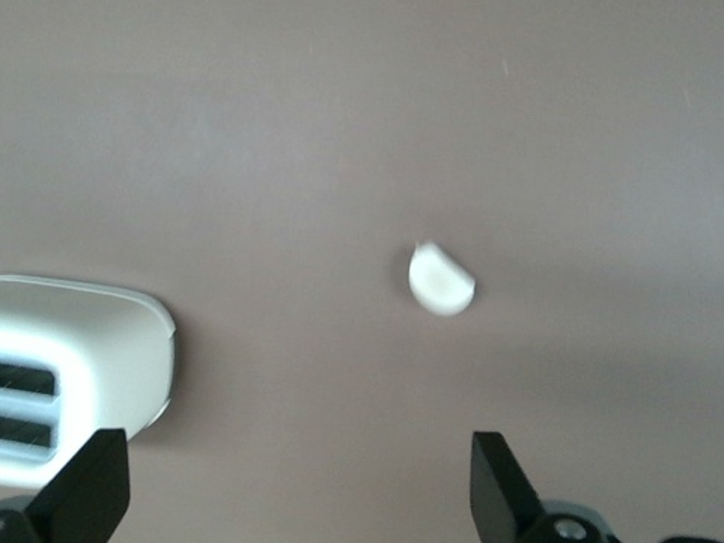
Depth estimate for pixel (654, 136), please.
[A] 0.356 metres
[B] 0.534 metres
B
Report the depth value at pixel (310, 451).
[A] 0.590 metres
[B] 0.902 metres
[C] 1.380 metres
A
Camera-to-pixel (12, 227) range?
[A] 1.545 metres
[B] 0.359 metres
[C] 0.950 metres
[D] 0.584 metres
D
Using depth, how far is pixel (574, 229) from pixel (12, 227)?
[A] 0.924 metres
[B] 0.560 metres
B
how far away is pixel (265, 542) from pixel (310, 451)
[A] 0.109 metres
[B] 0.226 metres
A
